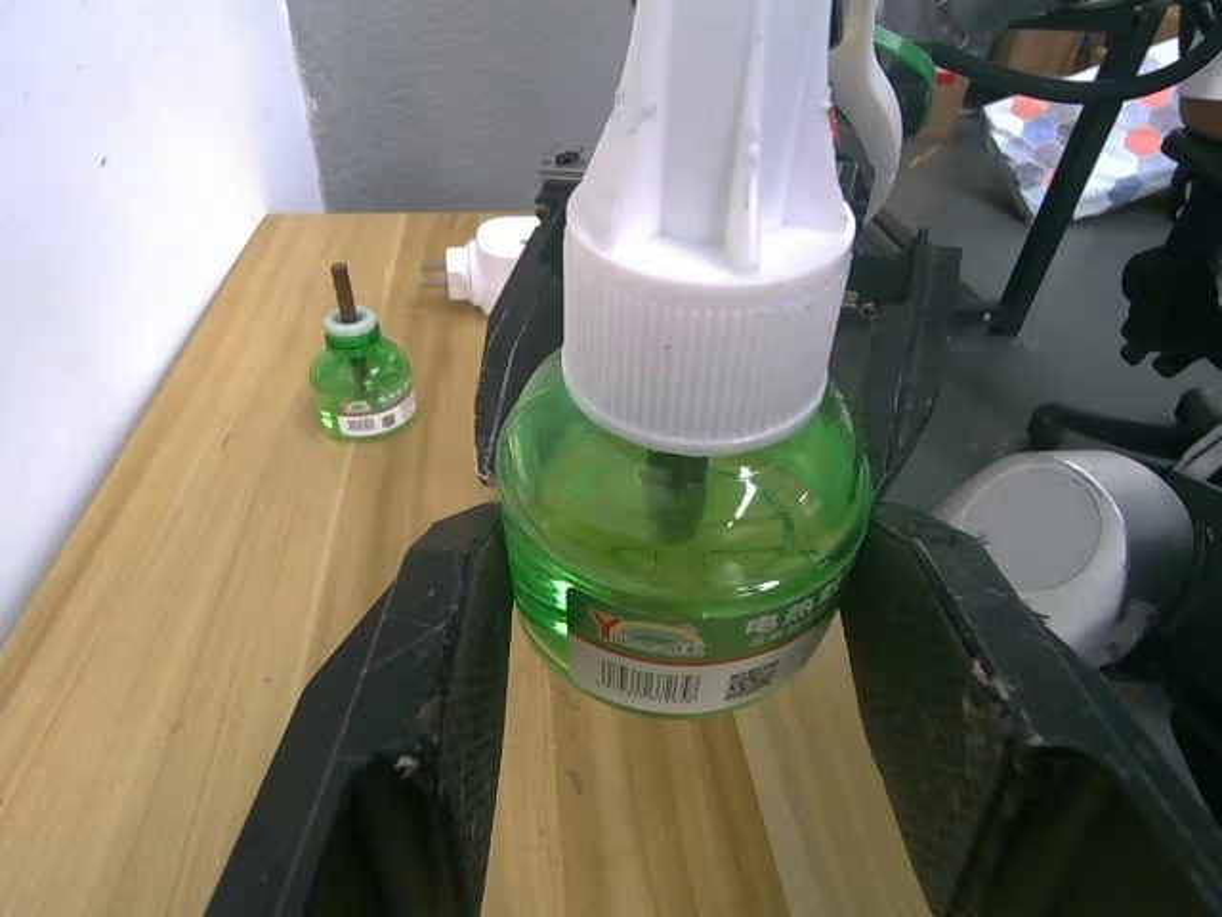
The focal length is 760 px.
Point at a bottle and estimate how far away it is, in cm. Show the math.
Position in the image: (358, 373)
Opposite edges: (335, 266), (375, 437)
Apparent size = √((375 − 335)² + (437 − 266)²) = 176 px
Physical size ≈ 7.2 cm
Distance from the camera = focal length × physical size / apparent size = 760 × 7.2 / 176 = 31.1 cm
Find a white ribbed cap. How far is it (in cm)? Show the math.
Position in the image: (711, 220)
Opposite edges: (568, 224), (854, 229)
Apparent size = √((854 − 568)² + (229 − 224)²) = 286 px
Physical size ≈ 2.4 cm
Distance from the camera = focal length × physical size / apparent size = 760 × 2.4 / 286 = 6.4 cm
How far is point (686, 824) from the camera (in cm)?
20.1
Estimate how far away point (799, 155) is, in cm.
6.0
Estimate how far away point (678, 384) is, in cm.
6.4
